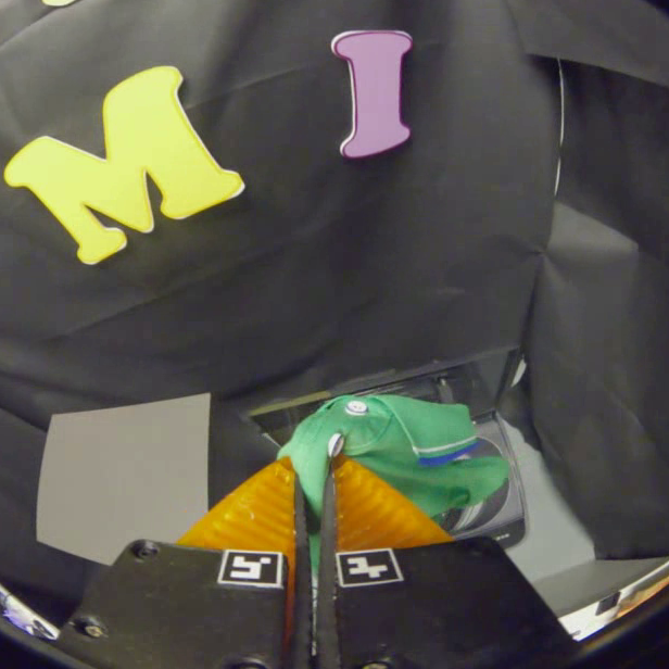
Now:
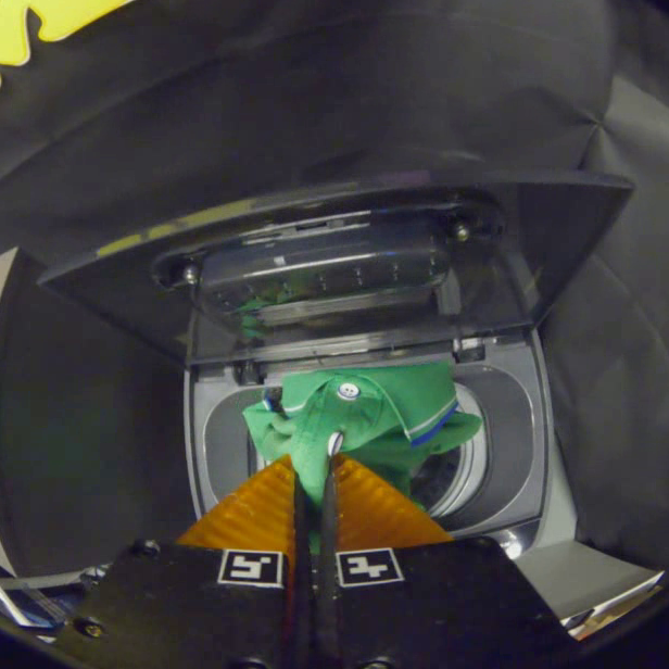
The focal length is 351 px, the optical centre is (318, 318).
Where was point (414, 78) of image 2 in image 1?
[413, 243]
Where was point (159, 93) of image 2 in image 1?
[242, 268]
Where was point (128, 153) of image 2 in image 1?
[214, 308]
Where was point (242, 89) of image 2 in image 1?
[299, 265]
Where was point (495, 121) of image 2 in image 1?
[471, 265]
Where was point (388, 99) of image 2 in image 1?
[396, 260]
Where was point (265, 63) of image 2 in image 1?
[315, 246]
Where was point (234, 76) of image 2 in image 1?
[294, 256]
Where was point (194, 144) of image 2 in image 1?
[263, 303]
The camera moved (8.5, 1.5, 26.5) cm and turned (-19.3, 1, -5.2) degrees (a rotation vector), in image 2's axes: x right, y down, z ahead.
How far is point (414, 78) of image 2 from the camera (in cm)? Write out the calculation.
In image 1: (413, 243)
Lens distortion: too large to triangulate
Estimated depth: about 41.7 cm
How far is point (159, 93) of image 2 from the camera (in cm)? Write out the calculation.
In image 1: (242, 268)
Lens distortion: too large to triangulate
Estimated depth: about 36.5 cm
